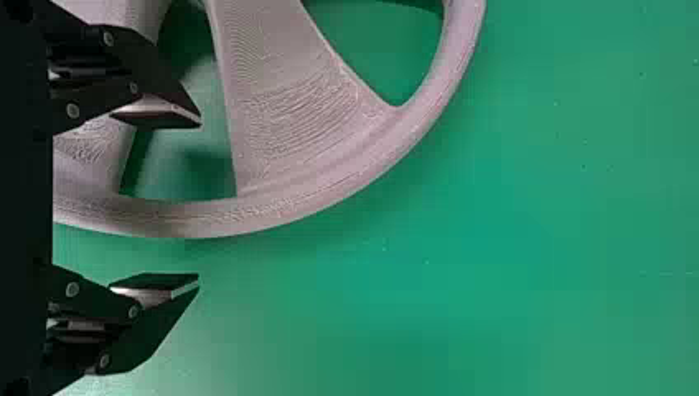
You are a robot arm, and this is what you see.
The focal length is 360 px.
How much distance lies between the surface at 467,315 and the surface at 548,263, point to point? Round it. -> 3 in
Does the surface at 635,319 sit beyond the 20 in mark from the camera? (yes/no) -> No
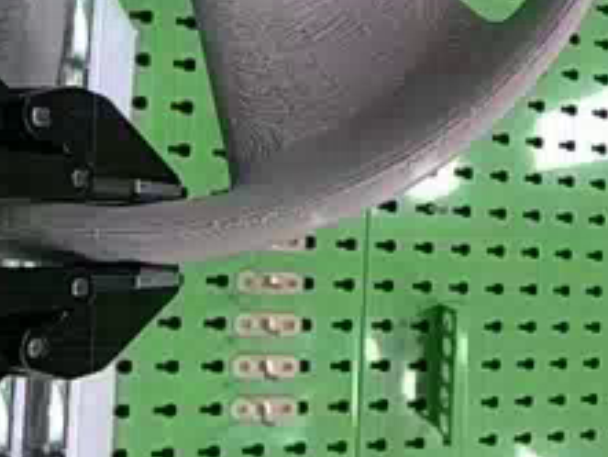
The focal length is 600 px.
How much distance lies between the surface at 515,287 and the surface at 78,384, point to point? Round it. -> 19 in
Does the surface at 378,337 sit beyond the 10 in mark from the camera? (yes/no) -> Yes
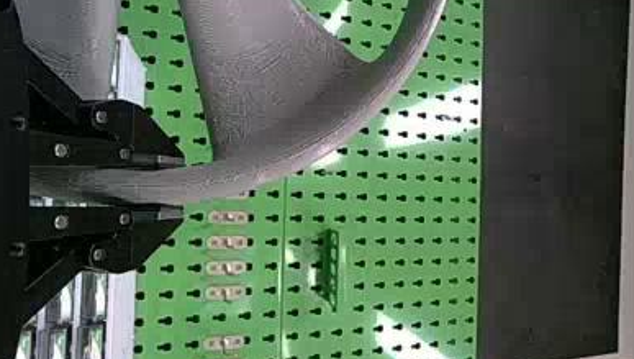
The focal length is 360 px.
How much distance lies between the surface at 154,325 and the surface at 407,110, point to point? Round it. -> 27 in
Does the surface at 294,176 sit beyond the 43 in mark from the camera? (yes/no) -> No
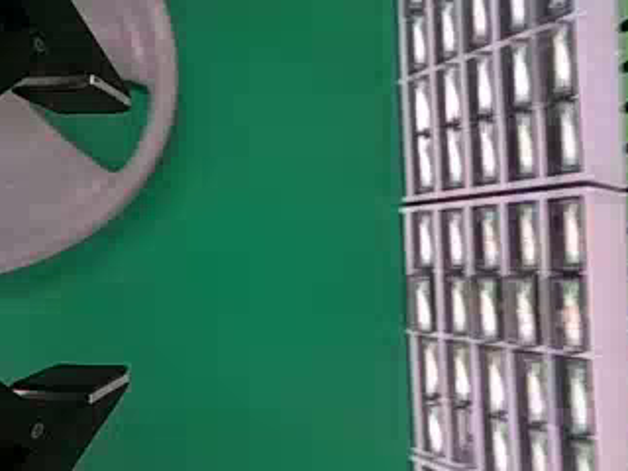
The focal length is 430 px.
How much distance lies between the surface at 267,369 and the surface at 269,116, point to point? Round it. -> 10 in
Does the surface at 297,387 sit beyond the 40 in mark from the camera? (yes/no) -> No
